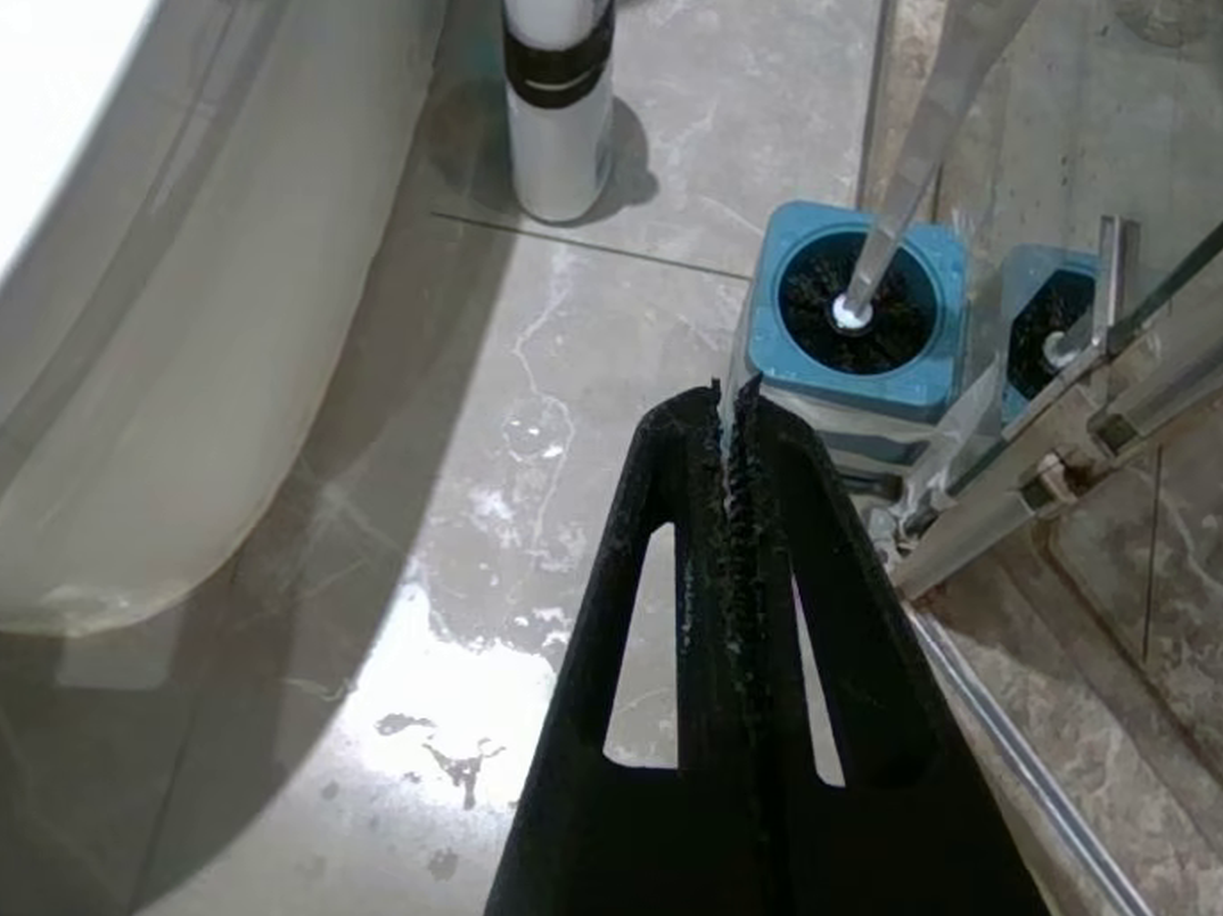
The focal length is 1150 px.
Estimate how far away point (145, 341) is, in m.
0.439
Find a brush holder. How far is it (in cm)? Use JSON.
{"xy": [861, 310], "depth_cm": 55.6}
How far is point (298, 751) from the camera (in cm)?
65.9
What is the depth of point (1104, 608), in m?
0.680
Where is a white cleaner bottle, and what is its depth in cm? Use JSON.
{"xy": [557, 59], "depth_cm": 60.1}
